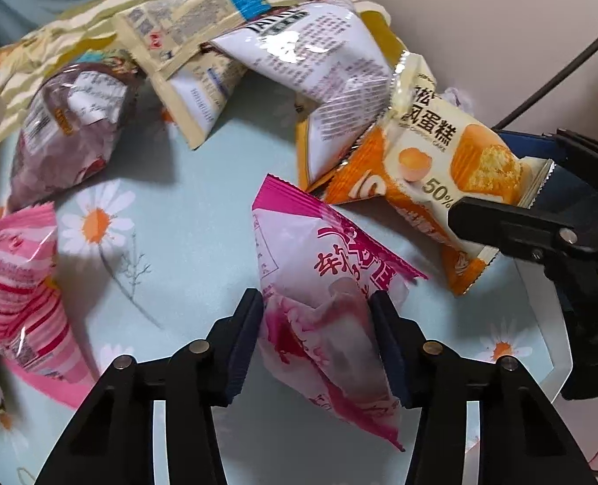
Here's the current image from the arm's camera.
From the viewpoint of this photo, the spot at [367, 176] is 13 cm away.
From where the picture was taken, the spot at [471, 356] is about 14 cm away.
The estimated distance from the spot at [320, 396] to the spot at [367, 176] is 10 cm.
The spot at [341, 154] is at a depth of 13 cm.
The estimated depth of the spot at [294, 6] from the camera is 11 cm.
The distance from the camera to the spot at [169, 224] is 14 cm.
The spot at [320, 396] appears at a camera distance of 10 cm.
